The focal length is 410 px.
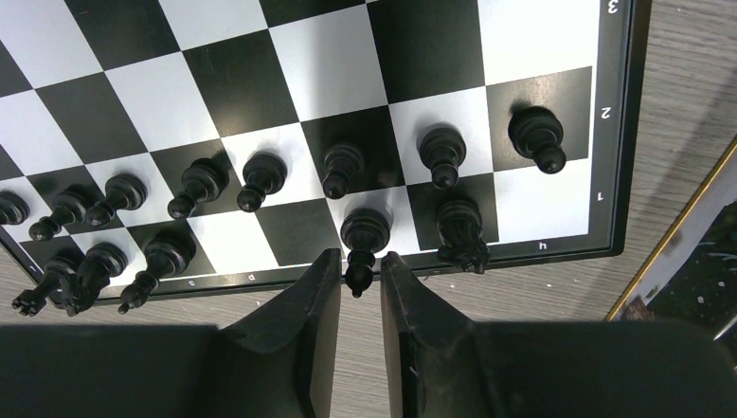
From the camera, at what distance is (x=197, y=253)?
184 mm

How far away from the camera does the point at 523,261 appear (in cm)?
16.6

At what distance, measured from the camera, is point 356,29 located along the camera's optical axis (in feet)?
0.408

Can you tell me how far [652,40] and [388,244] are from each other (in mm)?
114

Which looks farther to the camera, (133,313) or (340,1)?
(133,313)

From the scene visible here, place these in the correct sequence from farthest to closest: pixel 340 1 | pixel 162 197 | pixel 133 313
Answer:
pixel 133 313, pixel 162 197, pixel 340 1

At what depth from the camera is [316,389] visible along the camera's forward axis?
0.084 metres

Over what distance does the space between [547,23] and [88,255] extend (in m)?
0.205

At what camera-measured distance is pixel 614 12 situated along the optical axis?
11.4 cm

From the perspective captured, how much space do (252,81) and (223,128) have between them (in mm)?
22

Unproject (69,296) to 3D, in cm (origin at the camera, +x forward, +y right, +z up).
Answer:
(16.9, -12.5, -3.6)

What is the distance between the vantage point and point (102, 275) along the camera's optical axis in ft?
0.597

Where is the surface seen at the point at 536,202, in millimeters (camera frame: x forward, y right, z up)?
(150, 62, 2)

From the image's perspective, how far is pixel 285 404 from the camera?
0.186 ft

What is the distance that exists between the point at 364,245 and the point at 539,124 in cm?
7.2

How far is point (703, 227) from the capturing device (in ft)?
0.503

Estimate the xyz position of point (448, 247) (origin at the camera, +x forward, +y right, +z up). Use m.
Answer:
(0.141, 0.027, -0.013)

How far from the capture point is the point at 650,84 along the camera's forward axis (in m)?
0.139

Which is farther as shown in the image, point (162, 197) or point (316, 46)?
point (162, 197)

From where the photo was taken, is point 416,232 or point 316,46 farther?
point 416,232

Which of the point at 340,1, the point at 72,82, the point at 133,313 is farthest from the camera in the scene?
the point at 133,313

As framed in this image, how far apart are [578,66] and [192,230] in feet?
0.519

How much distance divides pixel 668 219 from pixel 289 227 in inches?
6.11
